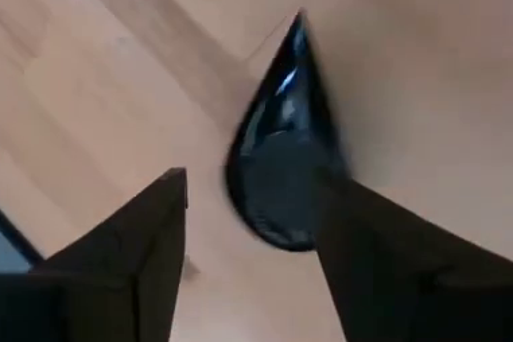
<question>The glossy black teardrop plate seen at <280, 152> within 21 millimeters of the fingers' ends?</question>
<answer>no</answer>
